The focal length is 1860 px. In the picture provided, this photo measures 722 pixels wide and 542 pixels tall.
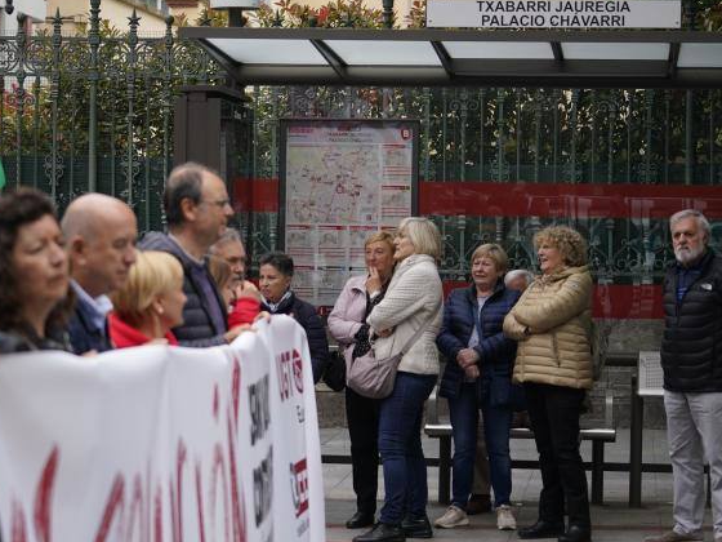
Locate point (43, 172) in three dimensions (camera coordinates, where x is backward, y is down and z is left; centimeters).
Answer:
(-1429, -76, 244)

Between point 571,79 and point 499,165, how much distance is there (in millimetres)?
987

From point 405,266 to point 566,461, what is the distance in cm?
144

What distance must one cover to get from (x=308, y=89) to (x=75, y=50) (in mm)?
1985

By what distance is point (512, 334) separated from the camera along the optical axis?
35.1 feet

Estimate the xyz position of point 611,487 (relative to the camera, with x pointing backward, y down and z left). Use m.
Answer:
(-13.21, 1.53, -1.78)

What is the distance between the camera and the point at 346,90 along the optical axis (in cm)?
1305

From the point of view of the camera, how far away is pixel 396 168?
12.9m

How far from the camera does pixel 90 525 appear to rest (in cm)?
415

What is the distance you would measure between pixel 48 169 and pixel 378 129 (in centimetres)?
284

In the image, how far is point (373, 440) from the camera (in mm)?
11056

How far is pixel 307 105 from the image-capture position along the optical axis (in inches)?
517

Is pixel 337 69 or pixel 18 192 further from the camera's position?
pixel 337 69

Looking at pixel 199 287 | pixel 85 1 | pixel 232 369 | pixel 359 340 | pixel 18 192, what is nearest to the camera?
pixel 18 192

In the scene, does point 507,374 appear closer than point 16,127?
Yes

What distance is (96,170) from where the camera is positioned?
46.4 ft

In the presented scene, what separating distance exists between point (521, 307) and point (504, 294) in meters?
0.50

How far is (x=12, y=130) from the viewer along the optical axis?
14.3 meters

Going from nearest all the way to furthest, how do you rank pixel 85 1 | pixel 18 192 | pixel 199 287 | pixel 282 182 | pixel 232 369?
pixel 18 192, pixel 232 369, pixel 199 287, pixel 282 182, pixel 85 1

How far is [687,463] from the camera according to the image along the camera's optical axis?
1051 cm

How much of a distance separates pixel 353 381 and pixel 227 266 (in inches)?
139

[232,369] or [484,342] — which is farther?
[484,342]

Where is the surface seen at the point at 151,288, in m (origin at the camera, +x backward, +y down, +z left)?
(-5.83, 0.05, 0.66)
